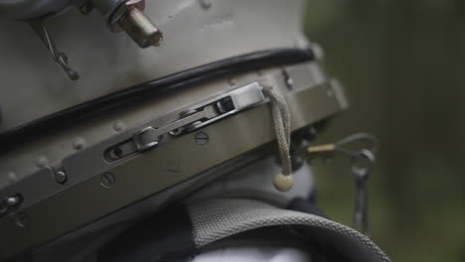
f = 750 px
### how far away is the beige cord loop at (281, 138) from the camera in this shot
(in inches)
About 13.3 in

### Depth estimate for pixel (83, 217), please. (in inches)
About 12.8 in

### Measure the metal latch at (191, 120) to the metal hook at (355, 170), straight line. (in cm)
About 13.8 cm

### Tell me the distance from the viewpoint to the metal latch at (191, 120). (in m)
About 0.326 m

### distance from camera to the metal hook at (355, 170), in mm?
About 429 mm

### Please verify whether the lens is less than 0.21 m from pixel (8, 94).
No

